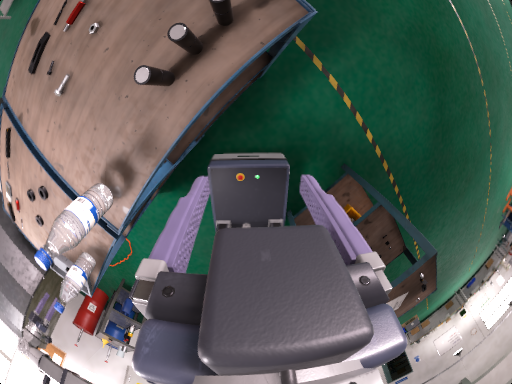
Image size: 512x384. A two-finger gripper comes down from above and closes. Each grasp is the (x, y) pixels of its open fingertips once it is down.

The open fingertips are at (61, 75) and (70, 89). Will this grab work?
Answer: Yes

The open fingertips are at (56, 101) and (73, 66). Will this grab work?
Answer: Yes

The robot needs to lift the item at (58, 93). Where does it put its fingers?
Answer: [[58, 101], [71, 70]]

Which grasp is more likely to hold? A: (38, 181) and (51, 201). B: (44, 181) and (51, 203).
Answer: A

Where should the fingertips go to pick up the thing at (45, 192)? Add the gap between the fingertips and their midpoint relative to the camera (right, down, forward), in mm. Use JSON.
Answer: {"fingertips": [[39, 182], [49, 201]], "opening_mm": 63, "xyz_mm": [-608, 1, 310]}

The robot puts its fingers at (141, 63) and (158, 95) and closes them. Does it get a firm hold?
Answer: Yes

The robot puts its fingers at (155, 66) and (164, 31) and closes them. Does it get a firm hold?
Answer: No

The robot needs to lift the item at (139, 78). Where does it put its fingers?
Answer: [[149, 92], [157, 60]]

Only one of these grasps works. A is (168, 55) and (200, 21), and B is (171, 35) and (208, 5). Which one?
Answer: A

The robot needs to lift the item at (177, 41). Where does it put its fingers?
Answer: [[172, 51], [198, 26]]

